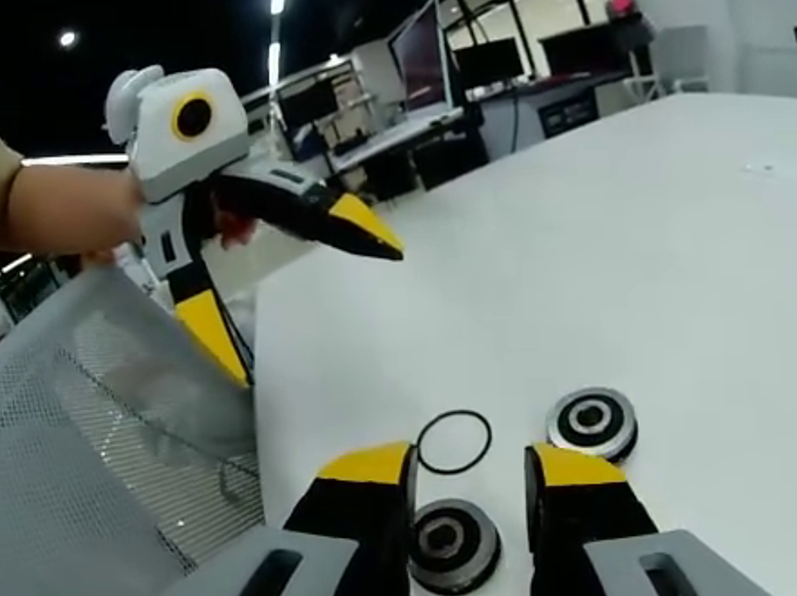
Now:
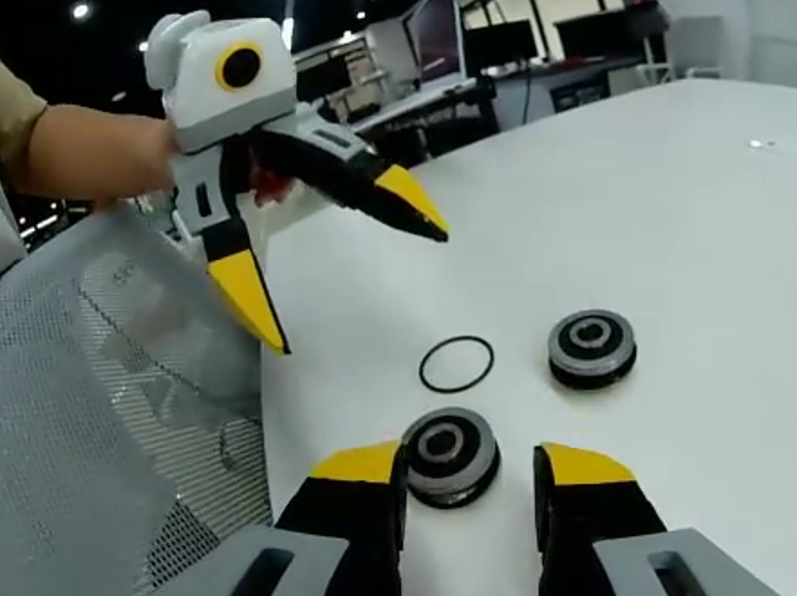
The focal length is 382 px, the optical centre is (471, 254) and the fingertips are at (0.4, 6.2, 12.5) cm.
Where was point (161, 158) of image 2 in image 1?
[129, 209]
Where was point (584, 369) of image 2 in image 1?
[586, 450]
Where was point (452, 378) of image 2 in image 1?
[450, 458]
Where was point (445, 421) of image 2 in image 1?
[445, 515]
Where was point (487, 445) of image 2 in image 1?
[487, 538]
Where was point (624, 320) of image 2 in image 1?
[623, 398]
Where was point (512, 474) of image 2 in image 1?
[513, 559]
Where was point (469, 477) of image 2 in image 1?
[471, 571]
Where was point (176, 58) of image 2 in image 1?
[134, 112]
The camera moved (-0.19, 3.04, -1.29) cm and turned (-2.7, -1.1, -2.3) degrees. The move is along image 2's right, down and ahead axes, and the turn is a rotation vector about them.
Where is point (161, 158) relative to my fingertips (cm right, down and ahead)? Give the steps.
Match in image 1: (129, 209)
Lens distortion: too large to triangulate
Depth by eye: about 18.0 cm
Right of the camera: about -19.9 cm
Down from the camera: about -6.2 cm
From the fingertips = (right, down, depth) - fingertips = (-19.9, -6.2, 18.0) - (0.4, 6.2, 12.5) = (-20.3, -12.4, 5.5) cm
Between the fingers? no
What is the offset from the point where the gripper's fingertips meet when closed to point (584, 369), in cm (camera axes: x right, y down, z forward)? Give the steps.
Match in image 1: (586, 450)
Lens distortion: too large to triangulate
Depth by eye: about 15.7 cm
Right of the camera: about 5.0 cm
Down from the camera: about 5.1 cm
From the fingertips = (right, down, depth) - fingertips = (5.0, 5.1, 15.7) - (0.4, 6.2, 12.5) = (4.6, -1.1, 3.2) cm
Between the fingers? no
